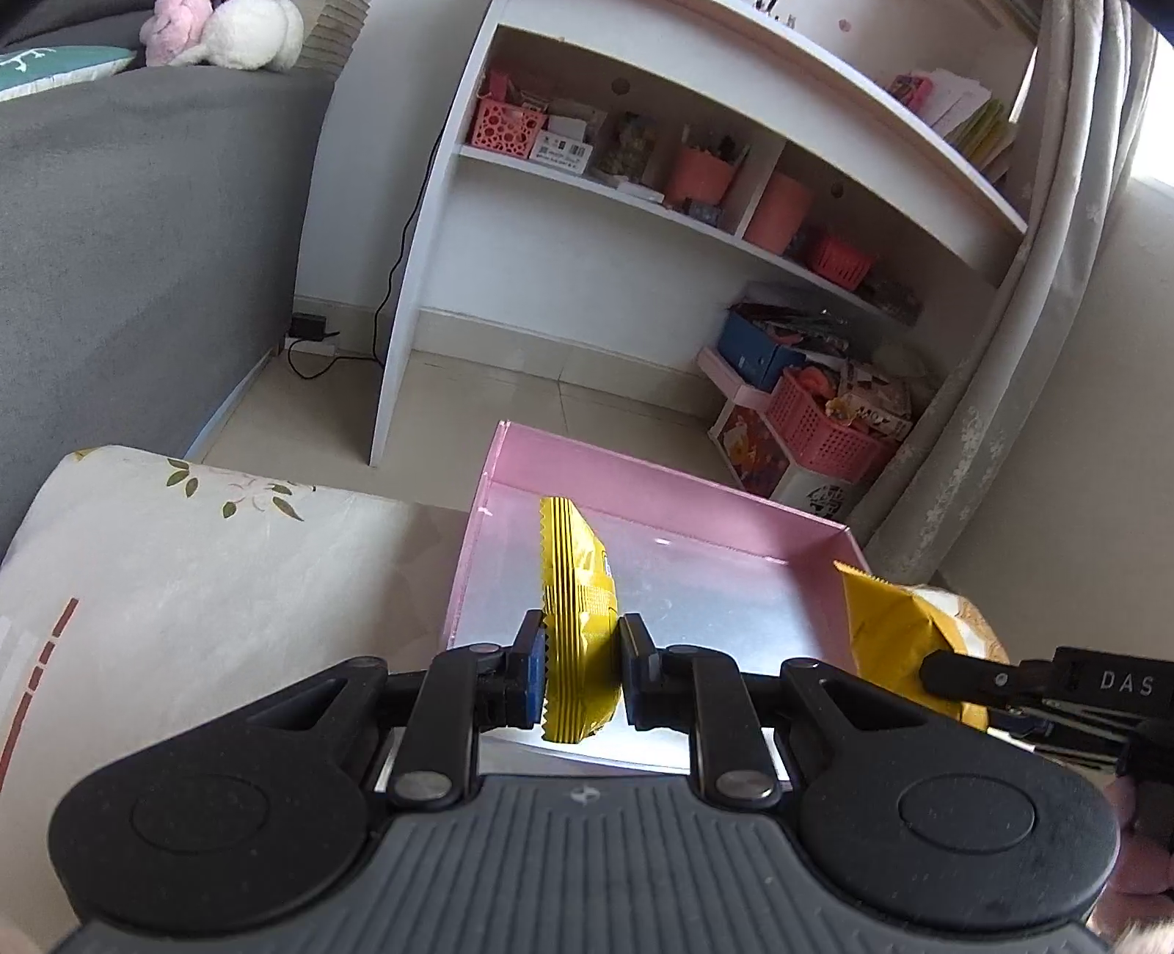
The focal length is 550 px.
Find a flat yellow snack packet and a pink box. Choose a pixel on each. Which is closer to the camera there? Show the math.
Flat yellow snack packet: pixel (577, 624), depth: about 13.3 cm
Pink box: pixel (660, 492), depth: about 32.0 cm
Comparison: 13.3 < 32.0
Answer: flat yellow snack packet
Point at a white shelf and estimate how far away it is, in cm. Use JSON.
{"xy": [420, 245], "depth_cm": 61.0}
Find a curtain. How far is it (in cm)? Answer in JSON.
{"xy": [1028, 330], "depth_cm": 60.2}
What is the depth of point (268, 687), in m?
0.184
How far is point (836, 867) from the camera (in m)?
0.043
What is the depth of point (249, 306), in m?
0.658
